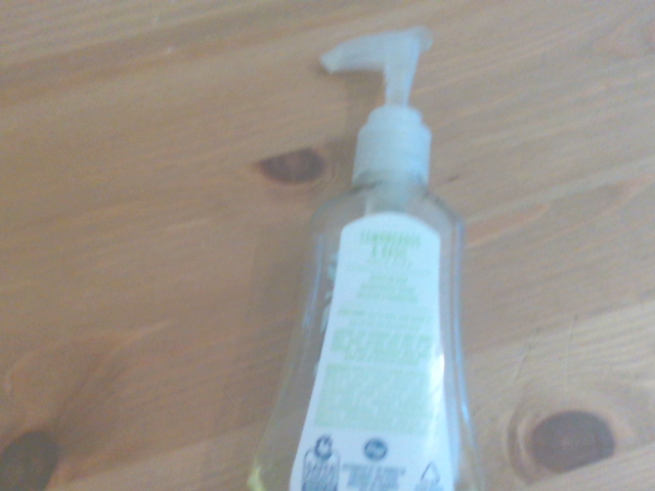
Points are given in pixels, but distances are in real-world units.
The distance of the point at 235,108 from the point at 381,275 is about 0.098 m.
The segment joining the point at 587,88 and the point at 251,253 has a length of 0.154 m.
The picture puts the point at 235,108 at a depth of 0.251 m.
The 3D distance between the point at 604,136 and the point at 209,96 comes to 0.161 m.
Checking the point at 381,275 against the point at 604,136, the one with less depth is the point at 381,275.
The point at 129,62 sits 0.254 m from the camera.
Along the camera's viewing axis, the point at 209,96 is 0.252 m out.
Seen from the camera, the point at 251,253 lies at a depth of 0.238 m.
